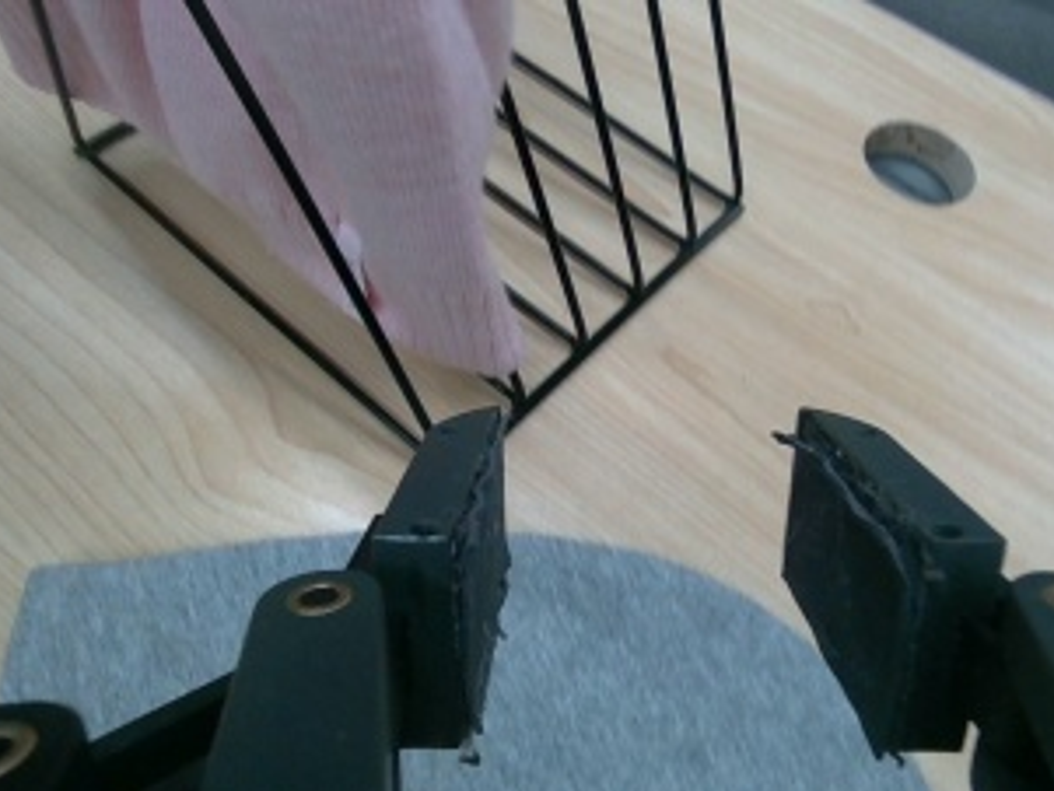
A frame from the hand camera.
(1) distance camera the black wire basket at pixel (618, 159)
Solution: 30.3 cm
